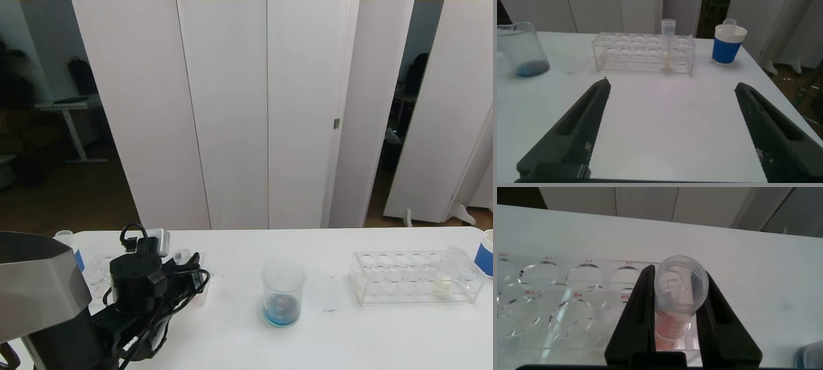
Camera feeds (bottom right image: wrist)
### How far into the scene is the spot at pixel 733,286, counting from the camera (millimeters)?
Depth: 238 millimeters.

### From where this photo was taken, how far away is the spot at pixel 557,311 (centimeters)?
Looks like 12.6 centimeters.

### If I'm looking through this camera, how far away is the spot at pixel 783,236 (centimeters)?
32.5 centimeters or so.

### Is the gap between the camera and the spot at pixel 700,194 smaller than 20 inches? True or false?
false

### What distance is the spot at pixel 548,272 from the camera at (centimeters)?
13.6 centimeters or so.

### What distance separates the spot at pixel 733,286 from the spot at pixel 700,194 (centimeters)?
roughly 86.8 centimeters

